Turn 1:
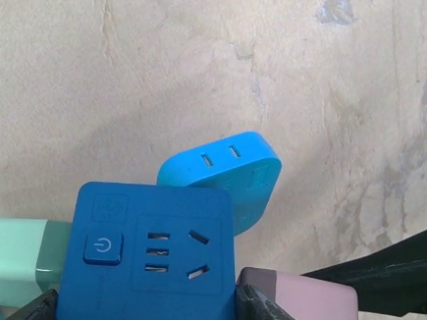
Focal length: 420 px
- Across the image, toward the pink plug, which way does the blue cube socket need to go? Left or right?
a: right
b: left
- a
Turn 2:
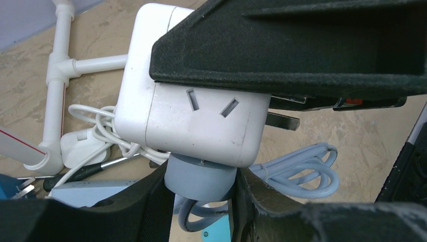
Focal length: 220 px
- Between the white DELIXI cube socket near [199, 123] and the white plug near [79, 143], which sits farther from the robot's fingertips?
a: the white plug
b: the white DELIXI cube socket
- a
